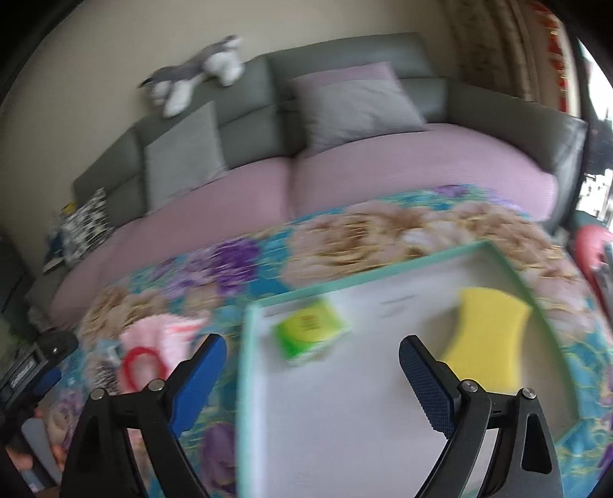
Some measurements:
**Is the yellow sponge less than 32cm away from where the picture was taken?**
Yes

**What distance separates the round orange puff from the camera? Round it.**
Not found

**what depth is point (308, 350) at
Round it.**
About 21cm

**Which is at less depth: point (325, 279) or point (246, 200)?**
Point (325, 279)

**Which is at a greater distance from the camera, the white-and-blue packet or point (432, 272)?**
No white-and-blue packet in this image

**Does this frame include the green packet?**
Yes

